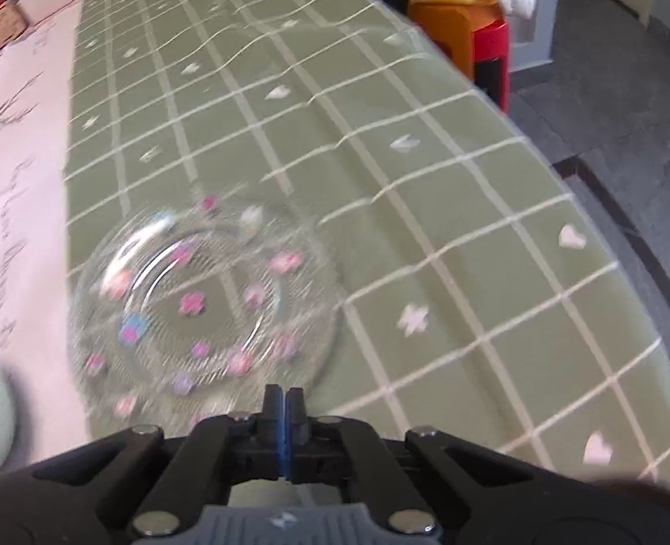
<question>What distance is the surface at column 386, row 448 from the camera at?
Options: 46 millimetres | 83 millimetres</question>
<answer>83 millimetres</answer>
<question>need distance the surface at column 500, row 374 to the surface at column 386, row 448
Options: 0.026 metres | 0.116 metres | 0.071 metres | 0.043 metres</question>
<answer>0.116 metres</answer>
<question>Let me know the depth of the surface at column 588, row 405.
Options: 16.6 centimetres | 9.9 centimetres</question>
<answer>16.6 centimetres</answer>
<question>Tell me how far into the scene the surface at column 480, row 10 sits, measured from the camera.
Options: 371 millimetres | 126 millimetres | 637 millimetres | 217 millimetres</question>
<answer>637 millimetres</answer>
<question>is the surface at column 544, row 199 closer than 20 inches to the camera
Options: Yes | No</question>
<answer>Yes</answer>
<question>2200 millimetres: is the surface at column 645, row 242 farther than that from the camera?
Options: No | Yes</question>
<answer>No</answer>
